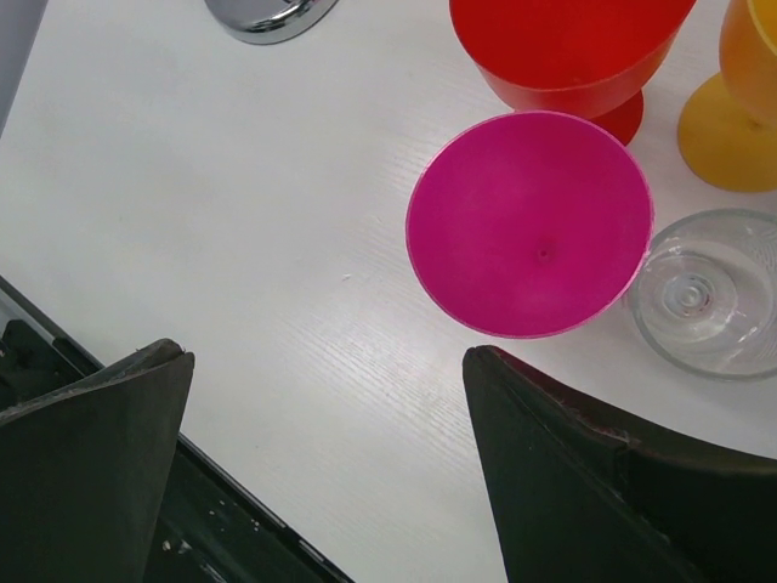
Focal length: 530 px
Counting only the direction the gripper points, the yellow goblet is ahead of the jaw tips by 9.5 centimeters.
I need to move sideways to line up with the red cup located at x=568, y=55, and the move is 11.9 centimeters right.
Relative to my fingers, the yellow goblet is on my right.
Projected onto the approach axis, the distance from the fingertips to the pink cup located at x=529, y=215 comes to 11.7 centimeters.
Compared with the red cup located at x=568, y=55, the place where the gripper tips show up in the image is lower.
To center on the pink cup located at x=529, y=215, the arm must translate right.
